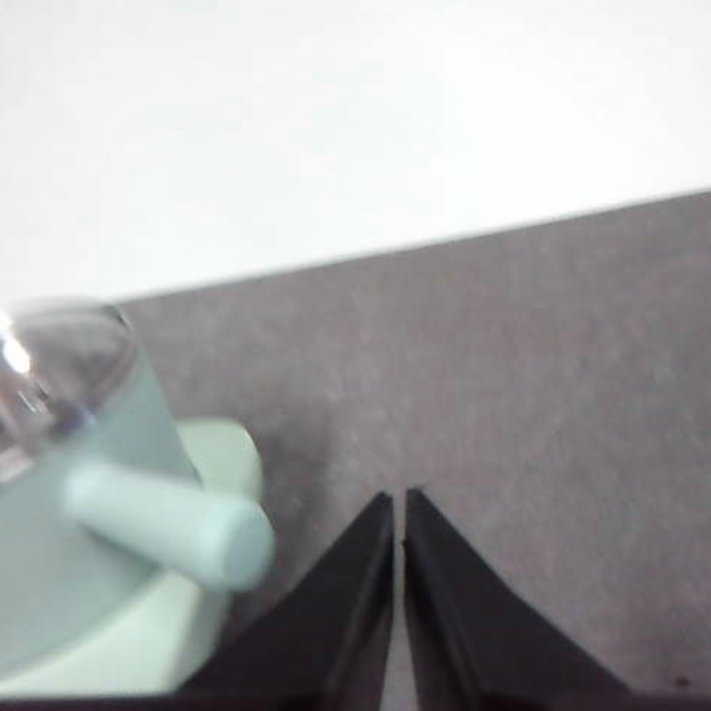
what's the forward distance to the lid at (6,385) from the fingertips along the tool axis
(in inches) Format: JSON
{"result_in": 6.4}
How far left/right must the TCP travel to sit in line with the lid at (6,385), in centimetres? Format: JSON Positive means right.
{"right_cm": -16.8}
